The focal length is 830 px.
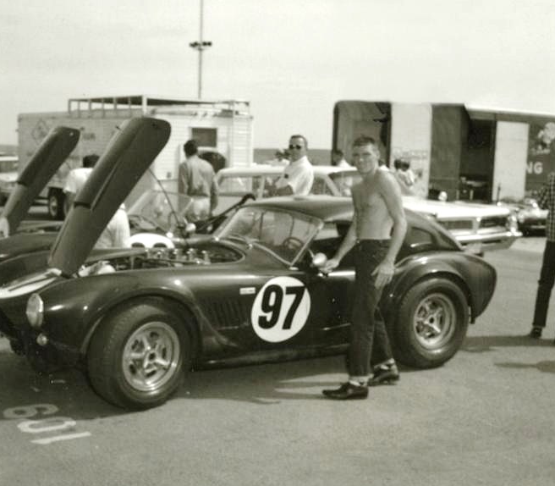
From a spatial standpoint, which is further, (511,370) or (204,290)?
(511,370)

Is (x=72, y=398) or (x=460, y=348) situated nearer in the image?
(x=72, y=398)

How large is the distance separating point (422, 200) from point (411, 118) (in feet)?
22.4

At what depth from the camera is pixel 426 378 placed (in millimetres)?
6253

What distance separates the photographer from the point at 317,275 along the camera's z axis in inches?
235

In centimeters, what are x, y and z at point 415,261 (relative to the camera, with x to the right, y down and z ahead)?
(107, 14, 641)

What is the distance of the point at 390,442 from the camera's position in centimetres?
477

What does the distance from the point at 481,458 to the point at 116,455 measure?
198 centimetres

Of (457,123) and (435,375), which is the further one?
(457,123)

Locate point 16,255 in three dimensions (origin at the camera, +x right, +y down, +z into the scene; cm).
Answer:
(-230, 11, 734)

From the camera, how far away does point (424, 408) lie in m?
5.47

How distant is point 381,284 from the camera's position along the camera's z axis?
219 inches

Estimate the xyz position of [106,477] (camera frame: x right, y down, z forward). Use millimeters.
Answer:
(-854, 1170, 4152)

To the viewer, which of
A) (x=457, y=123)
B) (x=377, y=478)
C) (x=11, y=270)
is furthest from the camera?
(x=457, y=123)

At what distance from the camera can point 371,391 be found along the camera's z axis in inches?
231

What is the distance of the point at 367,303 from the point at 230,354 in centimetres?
98

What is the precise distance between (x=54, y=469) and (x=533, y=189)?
1910 centimetres

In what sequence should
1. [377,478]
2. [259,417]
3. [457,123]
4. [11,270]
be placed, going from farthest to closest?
[457,123] > [11,270] > [259,417] > [377,478]

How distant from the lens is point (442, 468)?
437 centimetres

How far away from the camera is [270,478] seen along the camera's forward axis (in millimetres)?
4170

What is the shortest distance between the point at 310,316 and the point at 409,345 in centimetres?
94

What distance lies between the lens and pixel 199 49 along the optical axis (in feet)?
154

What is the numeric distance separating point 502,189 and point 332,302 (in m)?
16.0
